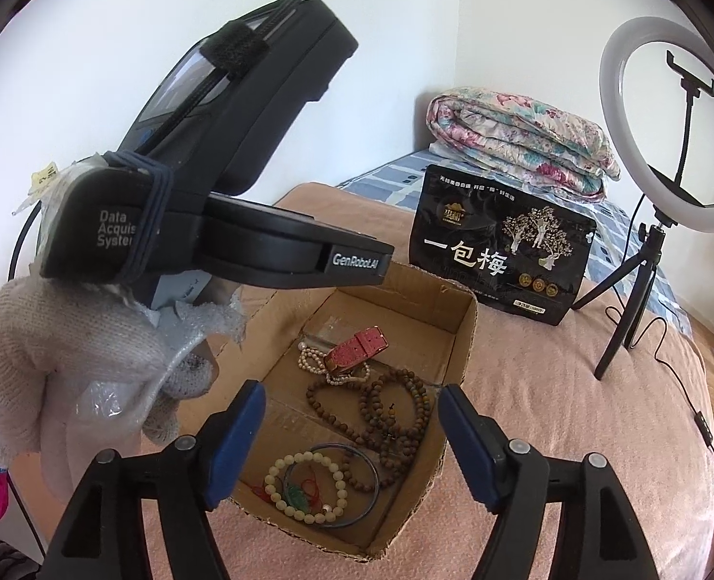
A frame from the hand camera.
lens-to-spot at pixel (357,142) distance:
721 mm
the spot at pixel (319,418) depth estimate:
237 mm
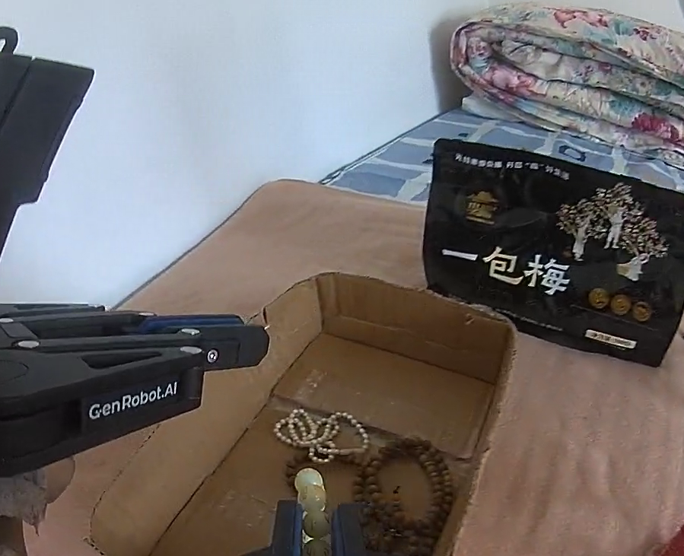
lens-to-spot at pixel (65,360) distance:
102 mm
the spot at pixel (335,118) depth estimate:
778 mm
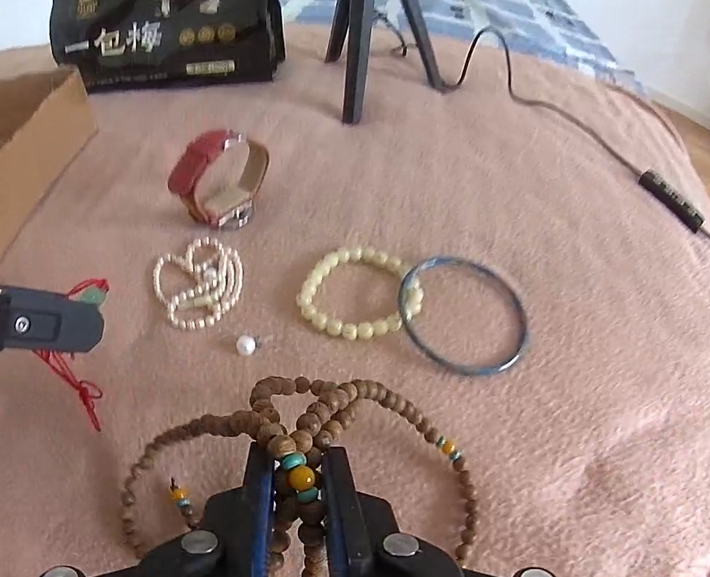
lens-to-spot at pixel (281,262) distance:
243 mm
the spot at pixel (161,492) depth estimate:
161 mm
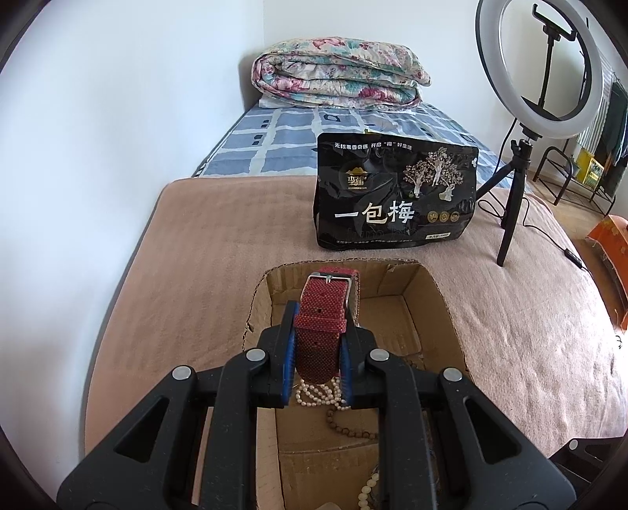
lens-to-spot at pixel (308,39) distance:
692 mm
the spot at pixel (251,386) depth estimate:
64 mm
